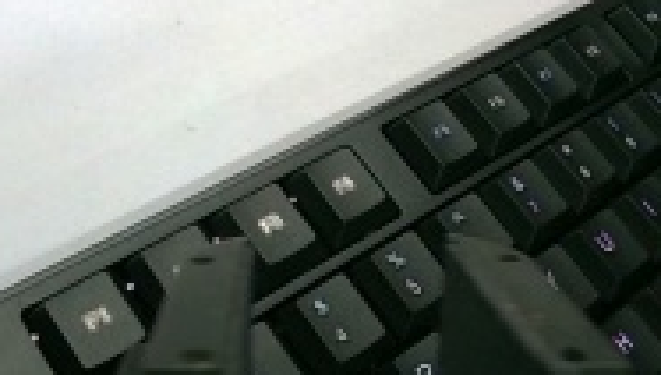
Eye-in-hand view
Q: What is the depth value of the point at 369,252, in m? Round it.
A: 0.15m
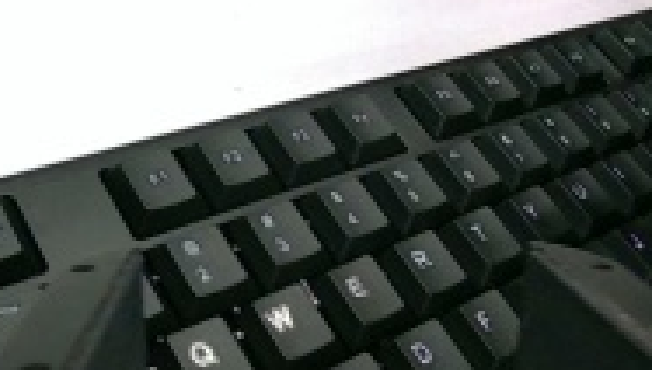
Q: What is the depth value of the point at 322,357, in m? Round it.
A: 0.15m
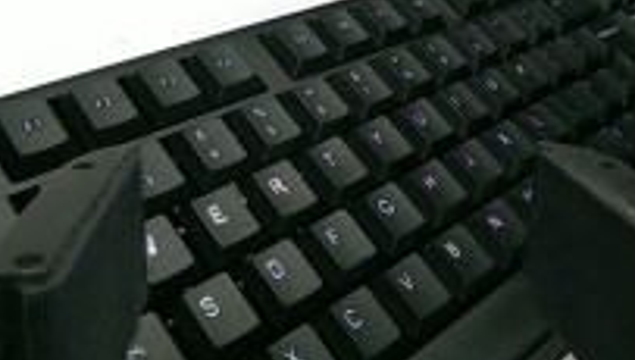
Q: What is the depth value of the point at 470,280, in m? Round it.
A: 0.18m
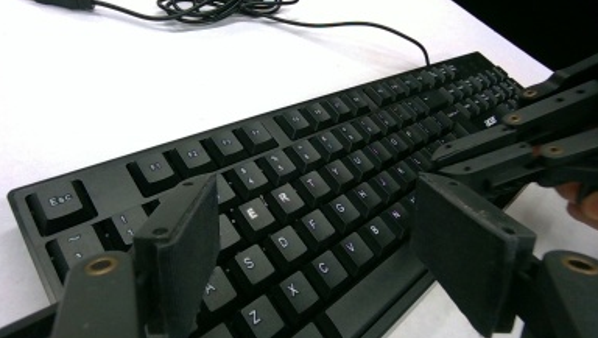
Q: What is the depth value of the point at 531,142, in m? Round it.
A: 0.18m
